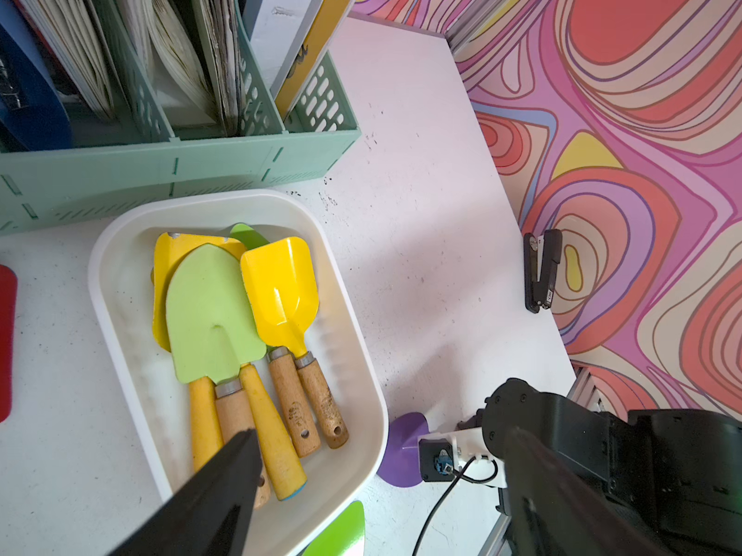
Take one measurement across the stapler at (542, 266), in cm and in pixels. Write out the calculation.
True size ≈ 14.2 cm
Opposite edges: (542, 234), (542, 307)
Apparent size = 307 - 234 = 73 px
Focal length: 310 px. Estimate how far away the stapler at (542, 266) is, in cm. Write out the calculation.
Depth = focal length * true size / apparent size = 310 * 14.2 / 73 = 60.3 cm
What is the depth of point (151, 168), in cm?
21.1
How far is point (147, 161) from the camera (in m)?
0.20
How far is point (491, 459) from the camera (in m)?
0.31
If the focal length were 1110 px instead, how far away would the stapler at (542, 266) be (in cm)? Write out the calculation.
Depth = focal length * true size / apparent size = 1110 * 14.2 / 73 = 215.9 cm
